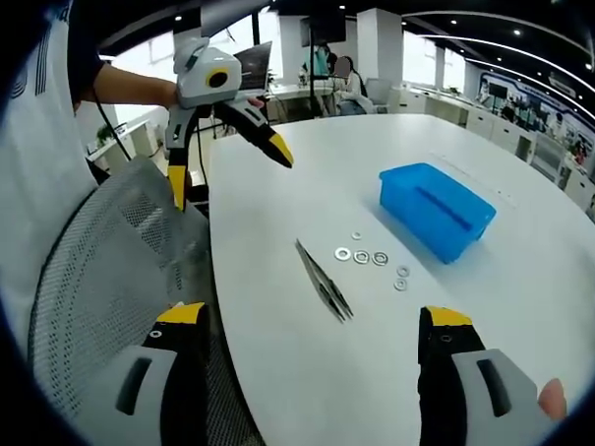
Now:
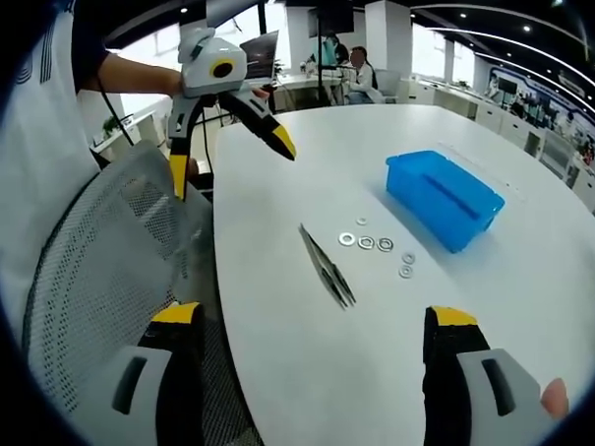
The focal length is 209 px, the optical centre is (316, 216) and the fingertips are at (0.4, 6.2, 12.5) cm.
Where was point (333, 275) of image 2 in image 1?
[330, 290]
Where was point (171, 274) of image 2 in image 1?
[166, 284]
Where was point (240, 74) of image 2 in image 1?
[235, 83]
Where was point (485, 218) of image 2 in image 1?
[477, 228]
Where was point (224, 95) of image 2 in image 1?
[220, 104]
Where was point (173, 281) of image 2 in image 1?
[170, 293]
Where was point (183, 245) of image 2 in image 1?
[178, 258]
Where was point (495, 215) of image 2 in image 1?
[487, 224]
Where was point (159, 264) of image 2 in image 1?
[157, 276]
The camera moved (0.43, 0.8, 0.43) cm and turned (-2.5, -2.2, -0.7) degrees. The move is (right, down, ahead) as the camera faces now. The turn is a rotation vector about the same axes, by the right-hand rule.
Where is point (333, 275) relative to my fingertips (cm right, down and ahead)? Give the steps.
Match in image 1: (330, 290)
Lens distortion: small
With the camera's turn undone = (330, 290) rotated by (2.5, 2.2, 0.7) degrees = (337, 280)
Parallax in y = 280 − 275 = 5 px, too small to triangulate
Estimated depth ≈ 21.0 cm
Right of the camera ≈ 1.8 cm
Down from the camera ≈ 6.1 cm
From the fingertips = (right, down, depth) − fingertips = (1.8, 6.1, 21.0) − (0.4, 6.2, 12.5) = (1.4, -0.1, 8.5) cm
If I closed now, would that point be between the fingertips? no
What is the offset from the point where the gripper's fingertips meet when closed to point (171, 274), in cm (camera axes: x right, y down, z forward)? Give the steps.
Match in image 1: (166, 284)
Lens distortion: too large to triangulate
Estimated depth ≈ 19.2 cm
Right of the camera ≈ -16.7 cm
Down from the camera ≈ 6.7 cm
From the fingertips = (right, down, depth) − fingertips = (-16.7, 6.7, 19.2) − (0.4, 6.2, 12.5) = (-17.1, 0.5, 6.7) cm
If I closed now, would that point be between the fingertips? no
